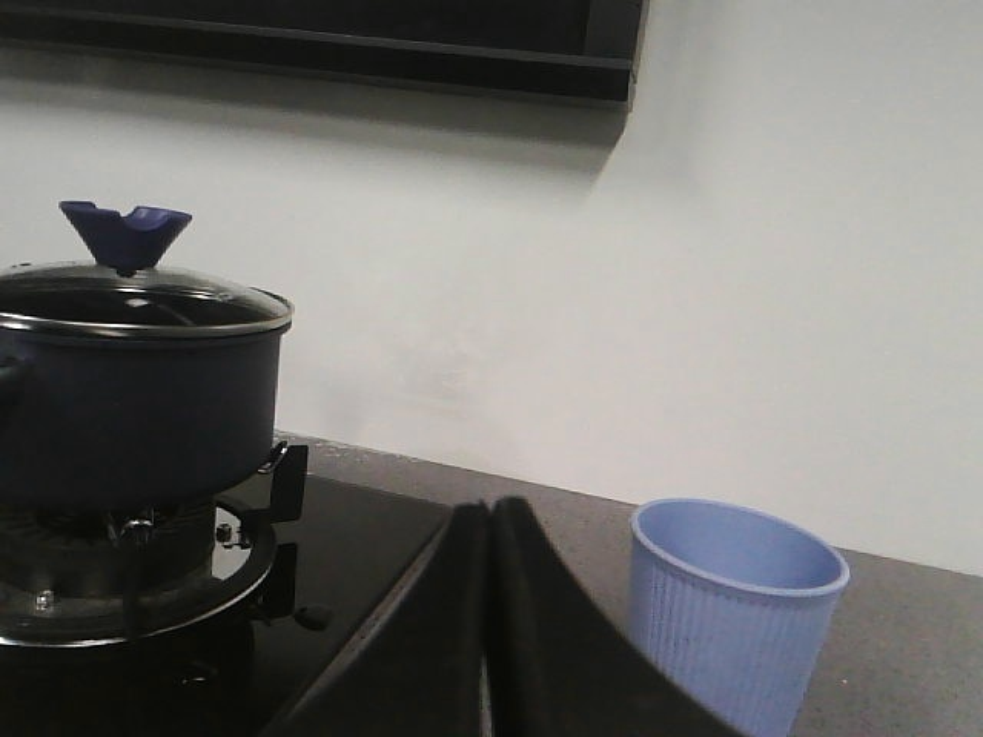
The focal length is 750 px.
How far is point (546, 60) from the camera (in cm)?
50.9
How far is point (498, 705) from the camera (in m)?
0.083
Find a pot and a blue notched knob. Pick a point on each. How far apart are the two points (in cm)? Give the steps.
Pot: at (139, 367), depth ≈ 33.0 cm
Blue notched knob: at (128, 244), depth ≈ 38.4 cm
Offset across the image ≈ 6.8 cm
Depth offset = 38.4 - 33.0 = 5.4 cm
Distance = √(offset across the image² + depth offset²) = √(6.8² + 5.4²) = 8.7 cm
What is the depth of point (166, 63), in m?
0.653
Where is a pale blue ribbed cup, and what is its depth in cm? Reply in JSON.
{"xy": [734, 587], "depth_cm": 26.0}
